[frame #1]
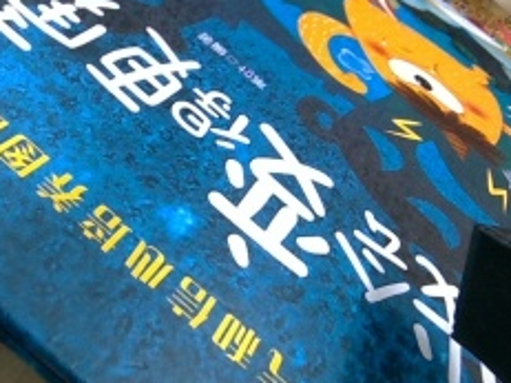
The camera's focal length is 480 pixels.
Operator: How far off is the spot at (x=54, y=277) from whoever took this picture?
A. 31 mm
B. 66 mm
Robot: B. 66 mm
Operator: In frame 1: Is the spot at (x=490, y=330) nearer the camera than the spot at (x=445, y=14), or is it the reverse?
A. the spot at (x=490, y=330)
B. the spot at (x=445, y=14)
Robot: A. the spot at (x=490, y=330)
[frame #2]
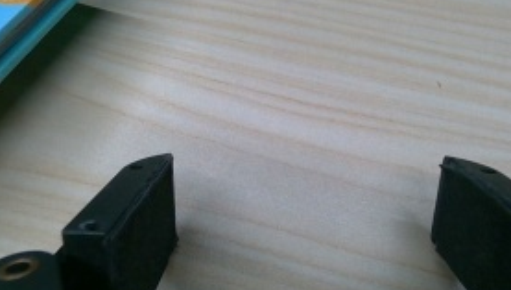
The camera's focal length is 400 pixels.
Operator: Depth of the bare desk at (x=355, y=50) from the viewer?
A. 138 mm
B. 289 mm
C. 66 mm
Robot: A. 138 mm
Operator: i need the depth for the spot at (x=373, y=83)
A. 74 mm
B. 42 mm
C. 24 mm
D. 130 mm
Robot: D. 130 mm
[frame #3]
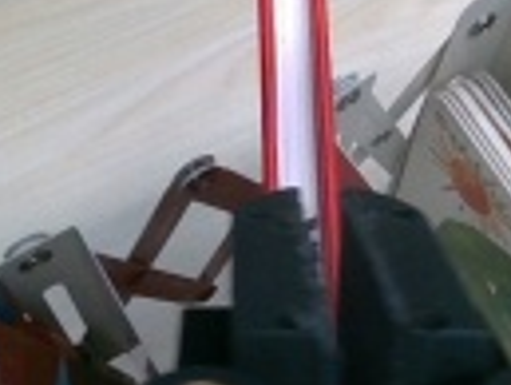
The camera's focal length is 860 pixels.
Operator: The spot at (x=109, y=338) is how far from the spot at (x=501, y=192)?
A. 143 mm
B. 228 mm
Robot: A. 143 mm
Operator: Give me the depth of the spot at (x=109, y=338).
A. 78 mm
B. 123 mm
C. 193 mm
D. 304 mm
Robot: D. 304 mm
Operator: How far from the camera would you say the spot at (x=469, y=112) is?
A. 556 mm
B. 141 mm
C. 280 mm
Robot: C. 280 mm
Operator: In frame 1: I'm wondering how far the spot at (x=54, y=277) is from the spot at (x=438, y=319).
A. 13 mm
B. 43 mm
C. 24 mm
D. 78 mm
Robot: D. 78 mm
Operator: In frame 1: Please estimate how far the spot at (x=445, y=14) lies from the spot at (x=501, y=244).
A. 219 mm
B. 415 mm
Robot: A. 219 mm
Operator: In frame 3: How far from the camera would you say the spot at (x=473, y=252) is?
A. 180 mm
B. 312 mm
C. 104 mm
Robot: B. 312 mm
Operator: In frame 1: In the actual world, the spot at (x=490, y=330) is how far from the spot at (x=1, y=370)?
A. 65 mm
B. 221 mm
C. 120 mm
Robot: C. 120 mm
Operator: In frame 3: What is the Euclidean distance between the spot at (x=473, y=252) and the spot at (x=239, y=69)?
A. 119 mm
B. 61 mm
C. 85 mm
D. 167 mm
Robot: D. 167 mm
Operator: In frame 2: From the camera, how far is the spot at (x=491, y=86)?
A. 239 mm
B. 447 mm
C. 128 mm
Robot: C. 128 mm
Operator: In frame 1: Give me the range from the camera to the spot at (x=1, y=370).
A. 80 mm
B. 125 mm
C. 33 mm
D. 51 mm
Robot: B. 125 mm
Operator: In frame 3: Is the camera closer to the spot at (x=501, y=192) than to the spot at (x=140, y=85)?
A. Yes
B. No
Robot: A. Yes
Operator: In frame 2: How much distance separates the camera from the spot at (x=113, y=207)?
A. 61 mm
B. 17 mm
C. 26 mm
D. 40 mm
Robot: A. 61 mm
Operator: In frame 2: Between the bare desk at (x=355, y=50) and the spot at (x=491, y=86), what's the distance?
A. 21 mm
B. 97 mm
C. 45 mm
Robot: C. 45 mm
